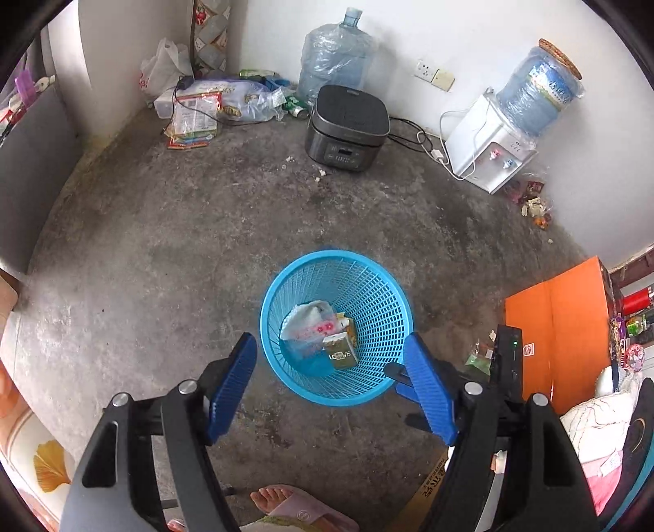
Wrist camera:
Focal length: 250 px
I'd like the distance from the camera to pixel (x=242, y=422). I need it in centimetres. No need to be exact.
About 48 cm from the camera.
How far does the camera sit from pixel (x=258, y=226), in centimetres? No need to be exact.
Approximately 64 cm.
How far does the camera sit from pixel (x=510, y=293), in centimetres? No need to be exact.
79 cm or so.
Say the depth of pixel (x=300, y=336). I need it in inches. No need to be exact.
Roughly 21 in from the viewpoint.
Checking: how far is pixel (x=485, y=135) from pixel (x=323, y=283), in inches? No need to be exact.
They're about 35 in apart.
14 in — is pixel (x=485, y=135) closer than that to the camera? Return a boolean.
false
